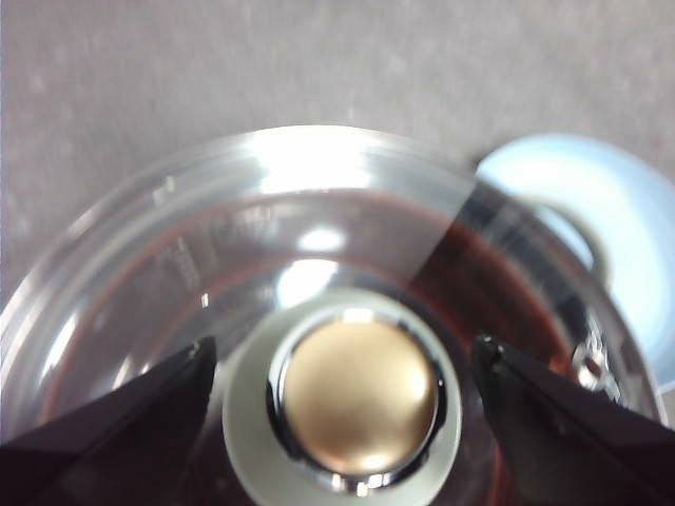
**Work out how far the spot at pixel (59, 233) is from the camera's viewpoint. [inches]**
13 in

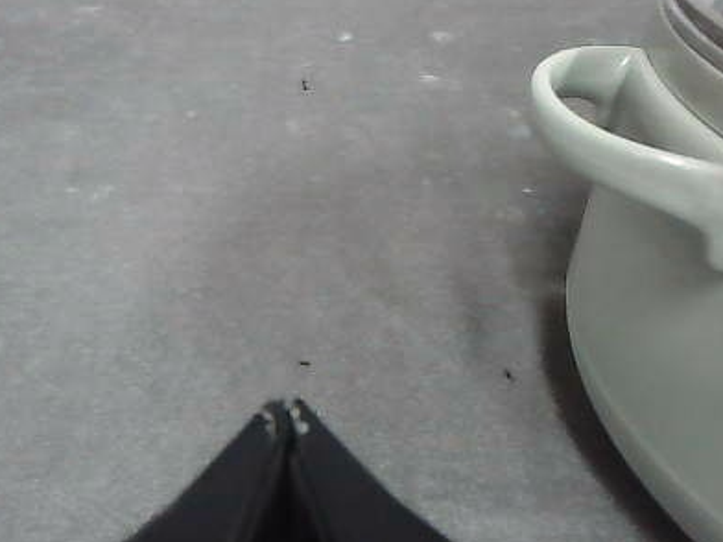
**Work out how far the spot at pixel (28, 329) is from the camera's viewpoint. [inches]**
12 in

